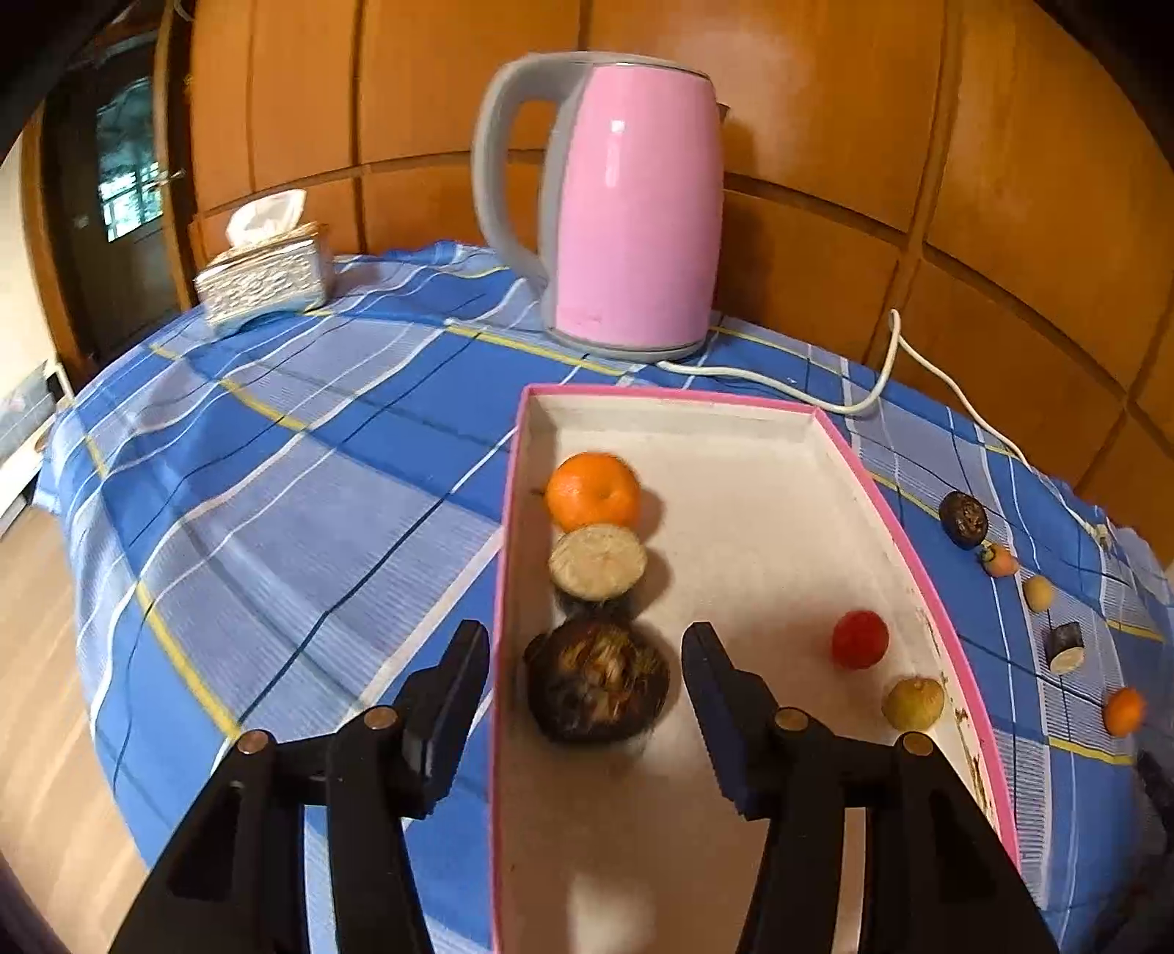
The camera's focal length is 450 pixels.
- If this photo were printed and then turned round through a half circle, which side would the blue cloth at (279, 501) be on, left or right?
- Right
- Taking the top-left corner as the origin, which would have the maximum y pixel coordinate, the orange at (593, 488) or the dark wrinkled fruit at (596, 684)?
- The dark wrinkled fruit
